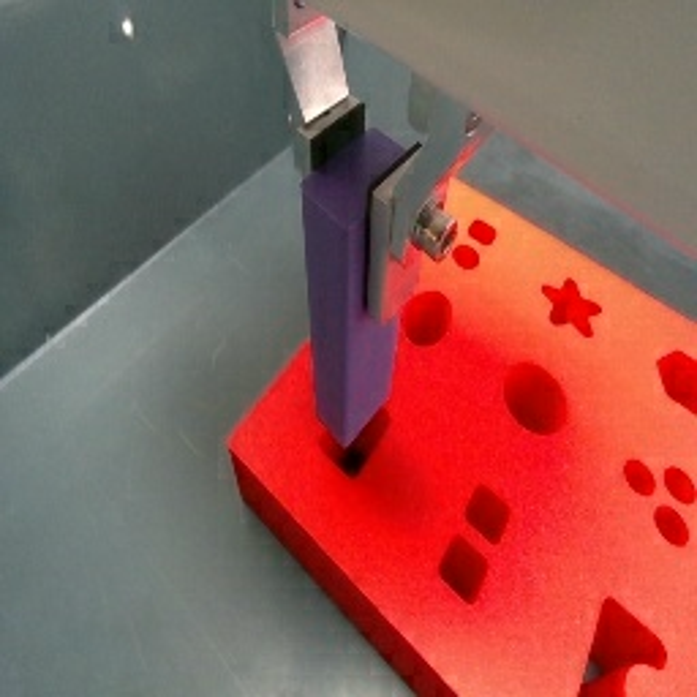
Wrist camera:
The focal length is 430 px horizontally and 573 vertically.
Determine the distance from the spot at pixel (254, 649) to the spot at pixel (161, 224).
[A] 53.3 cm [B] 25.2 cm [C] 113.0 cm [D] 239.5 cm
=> B
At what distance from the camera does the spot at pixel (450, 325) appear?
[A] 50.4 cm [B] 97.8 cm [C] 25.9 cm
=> C
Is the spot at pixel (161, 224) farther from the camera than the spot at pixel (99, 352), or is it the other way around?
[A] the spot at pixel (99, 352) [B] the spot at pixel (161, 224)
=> B
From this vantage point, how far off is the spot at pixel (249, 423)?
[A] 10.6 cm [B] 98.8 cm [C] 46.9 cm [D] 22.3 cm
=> D
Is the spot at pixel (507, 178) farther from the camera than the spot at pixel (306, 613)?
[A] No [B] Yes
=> B
